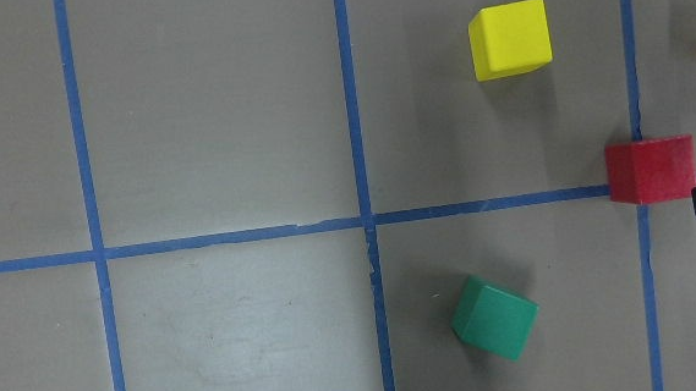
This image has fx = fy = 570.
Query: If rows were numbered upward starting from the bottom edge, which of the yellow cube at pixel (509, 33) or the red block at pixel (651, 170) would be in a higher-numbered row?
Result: The yellow cube.
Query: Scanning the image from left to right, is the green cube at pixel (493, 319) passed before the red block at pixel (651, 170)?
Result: Yes.
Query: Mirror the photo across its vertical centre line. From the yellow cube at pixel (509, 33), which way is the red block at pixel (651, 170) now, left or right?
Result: Left.
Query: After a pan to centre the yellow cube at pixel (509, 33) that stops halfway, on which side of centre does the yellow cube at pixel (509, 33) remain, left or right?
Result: Right.
